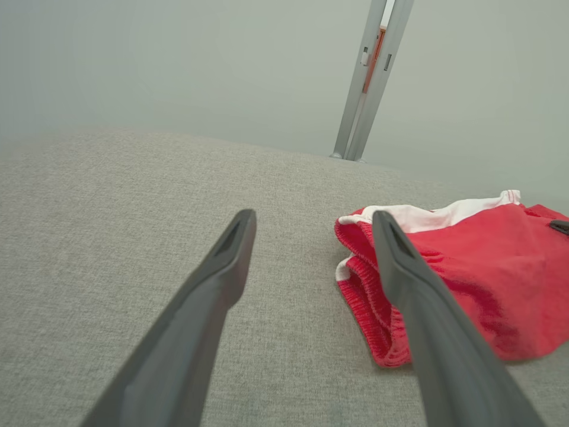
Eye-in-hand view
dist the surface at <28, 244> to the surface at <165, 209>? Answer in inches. 4.0 in
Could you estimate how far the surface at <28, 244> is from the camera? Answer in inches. 8.9 in
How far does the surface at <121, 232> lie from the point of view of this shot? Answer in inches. 9.7 in
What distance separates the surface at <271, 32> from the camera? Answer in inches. 23.9 in
